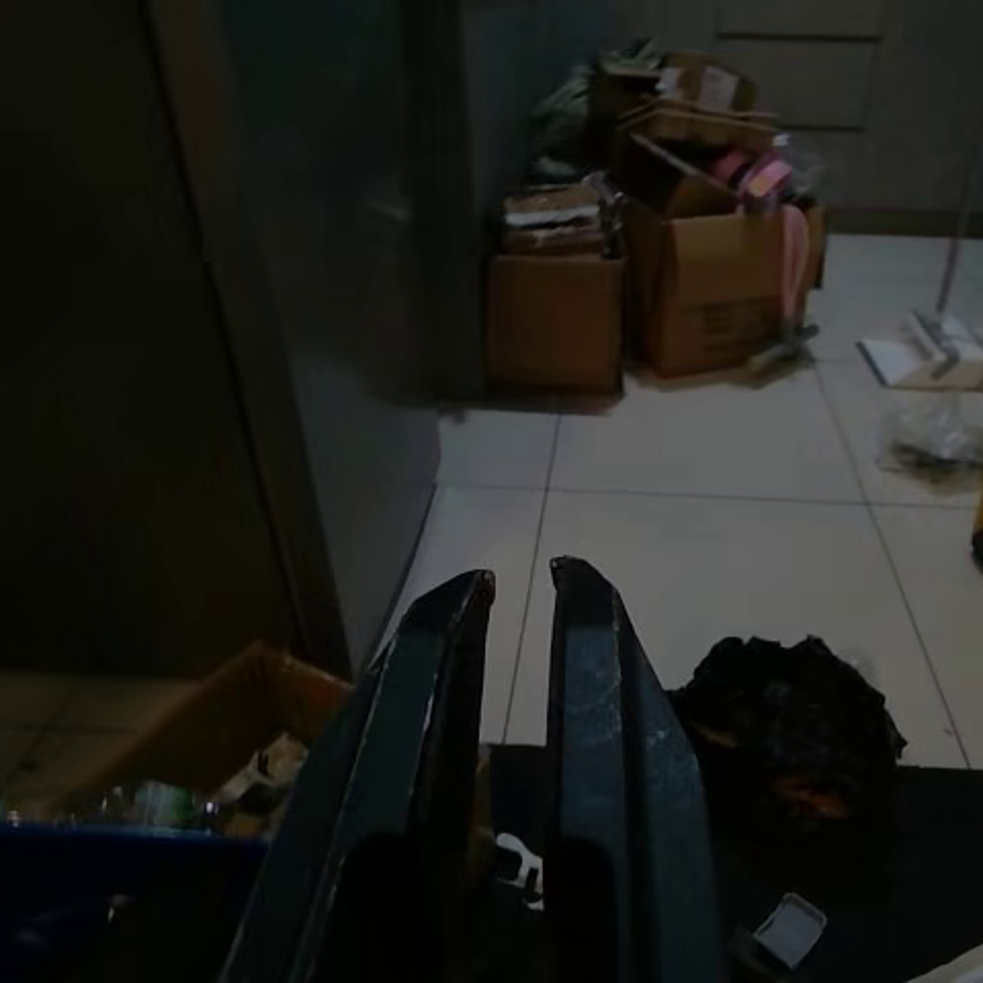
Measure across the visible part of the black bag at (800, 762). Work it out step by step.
Physical size ≈ 27.6 cm
Endpoints: (695, 668), (884, 838)
Size in the image = √((884 - 695)² + (838 - 668)²) = 254 px
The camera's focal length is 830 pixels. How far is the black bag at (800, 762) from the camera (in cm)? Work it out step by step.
Distance = focal length × physical size / size in the image = 830 × 27.6 / 254 = 90.2 cm
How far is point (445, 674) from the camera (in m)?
0.083
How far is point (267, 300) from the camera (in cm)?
77.1
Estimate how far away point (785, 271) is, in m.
1.782
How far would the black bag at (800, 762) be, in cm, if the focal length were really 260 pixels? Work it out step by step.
Distance = focal length × physical size / size in the image = 260 × 27.6 / 254 = 28.3 cm
